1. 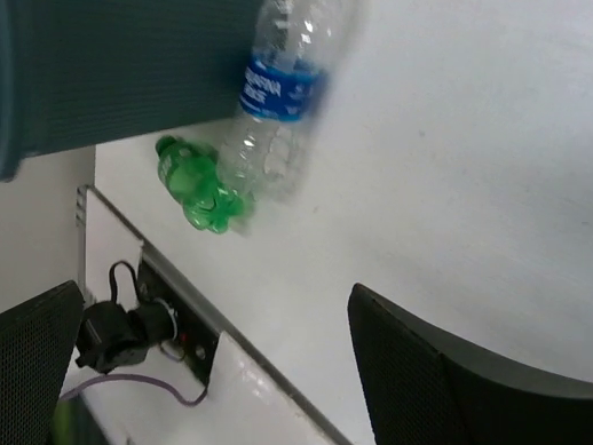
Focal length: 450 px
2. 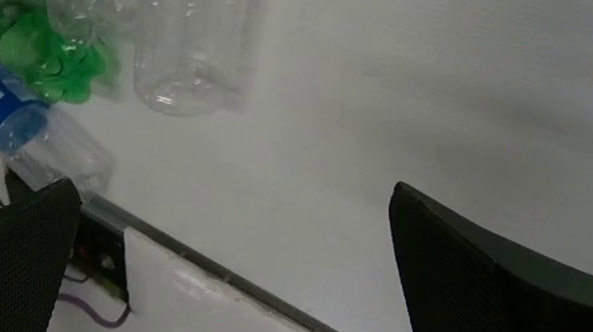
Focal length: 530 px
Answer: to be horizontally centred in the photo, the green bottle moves right.
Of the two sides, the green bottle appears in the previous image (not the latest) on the left.
